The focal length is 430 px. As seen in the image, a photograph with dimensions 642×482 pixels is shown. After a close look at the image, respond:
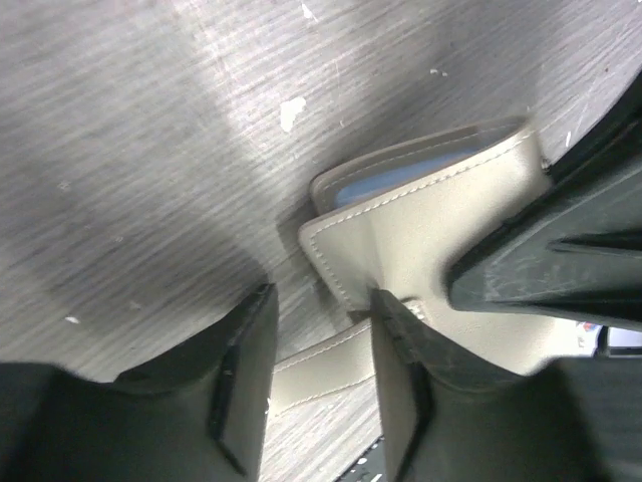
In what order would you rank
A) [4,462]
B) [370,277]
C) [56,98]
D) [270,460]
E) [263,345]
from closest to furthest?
[4,462] < [56,98] < [263,345] < [370,277] < [270,460]

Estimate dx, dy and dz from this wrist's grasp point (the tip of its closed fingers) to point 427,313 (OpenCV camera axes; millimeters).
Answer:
(38, 7, 5)

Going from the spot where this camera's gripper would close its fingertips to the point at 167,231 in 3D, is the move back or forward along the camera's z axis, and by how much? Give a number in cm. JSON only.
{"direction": "back", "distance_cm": 2.8}

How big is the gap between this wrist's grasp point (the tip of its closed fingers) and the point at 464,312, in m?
0.053

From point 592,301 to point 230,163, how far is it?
0.120m

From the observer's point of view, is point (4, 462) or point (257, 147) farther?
point (257, 147)

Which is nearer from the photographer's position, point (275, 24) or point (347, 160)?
point (275, 24)

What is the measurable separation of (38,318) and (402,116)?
12.9cm

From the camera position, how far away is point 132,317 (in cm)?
12.5

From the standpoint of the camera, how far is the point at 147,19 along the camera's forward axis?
0.099m

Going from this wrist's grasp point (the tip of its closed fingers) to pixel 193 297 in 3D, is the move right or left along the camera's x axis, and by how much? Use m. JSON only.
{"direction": "left", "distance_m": 0.039}

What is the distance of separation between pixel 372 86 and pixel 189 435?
0.120 m

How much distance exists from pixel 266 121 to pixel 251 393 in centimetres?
7.5

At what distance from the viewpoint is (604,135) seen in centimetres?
12.5

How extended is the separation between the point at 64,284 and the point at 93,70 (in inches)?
2.08

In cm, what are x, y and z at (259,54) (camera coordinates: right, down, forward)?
(-1.7, -5.0, 11.7)

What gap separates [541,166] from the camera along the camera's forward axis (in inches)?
5.15

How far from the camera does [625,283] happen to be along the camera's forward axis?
0.429 ft

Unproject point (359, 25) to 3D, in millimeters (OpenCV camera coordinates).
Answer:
(12, -66, 132)

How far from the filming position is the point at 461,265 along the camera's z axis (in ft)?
0.467

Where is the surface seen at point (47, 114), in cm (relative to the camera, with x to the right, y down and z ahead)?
(-5.9, -2.7, 9.5)

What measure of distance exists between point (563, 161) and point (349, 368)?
97 mm

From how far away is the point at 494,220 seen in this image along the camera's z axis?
0.136 metres

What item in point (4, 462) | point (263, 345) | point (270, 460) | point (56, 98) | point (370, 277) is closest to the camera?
point (4, 462)

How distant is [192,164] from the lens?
11.8 centimetres

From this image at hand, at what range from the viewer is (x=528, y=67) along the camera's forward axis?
0.626ft

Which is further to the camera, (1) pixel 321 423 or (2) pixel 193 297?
(1) pixel 321 423
